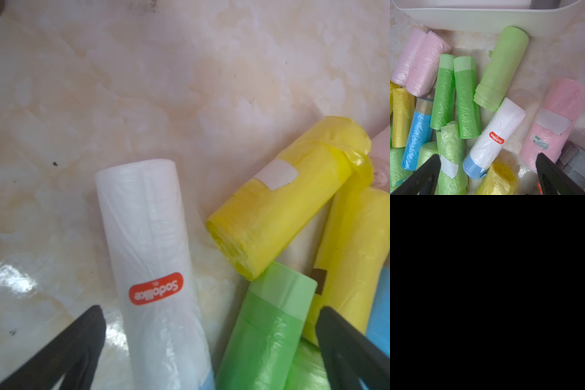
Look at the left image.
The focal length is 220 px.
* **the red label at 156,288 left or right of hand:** left
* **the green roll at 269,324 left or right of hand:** right
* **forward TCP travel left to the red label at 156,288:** 16mm
